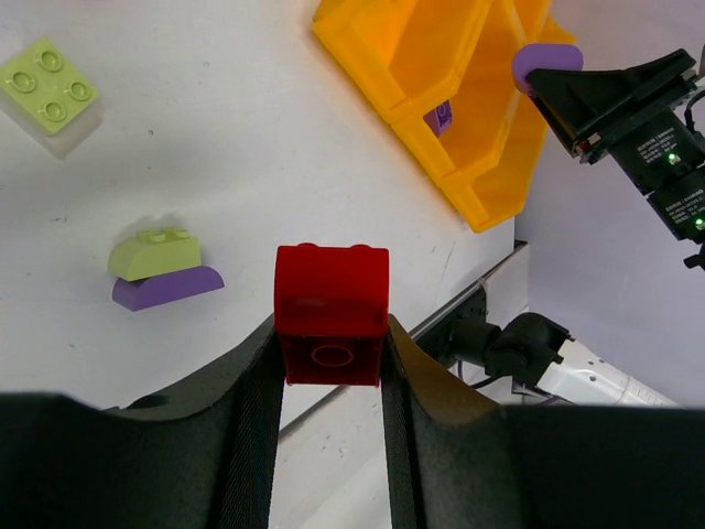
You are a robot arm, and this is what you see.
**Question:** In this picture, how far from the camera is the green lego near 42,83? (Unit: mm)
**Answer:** 198mm

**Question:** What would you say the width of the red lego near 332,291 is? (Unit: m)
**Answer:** 0.030m

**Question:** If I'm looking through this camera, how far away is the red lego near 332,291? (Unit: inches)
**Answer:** 4.5in

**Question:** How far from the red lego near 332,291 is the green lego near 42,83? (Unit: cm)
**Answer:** 18.6cm

